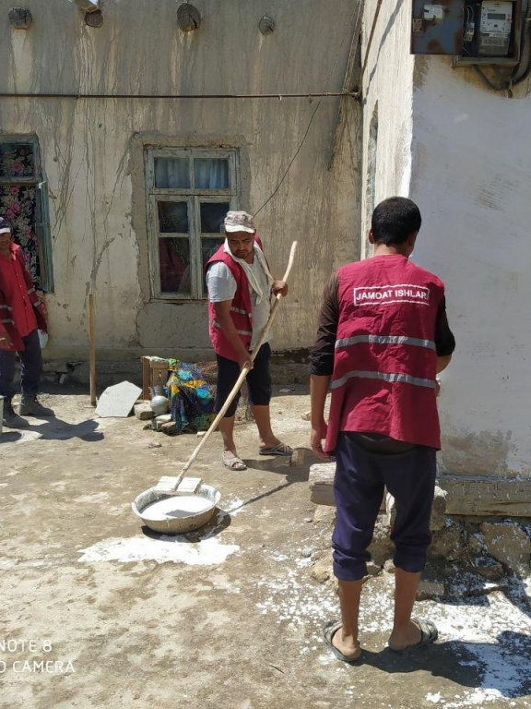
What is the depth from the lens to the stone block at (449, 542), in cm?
342.4
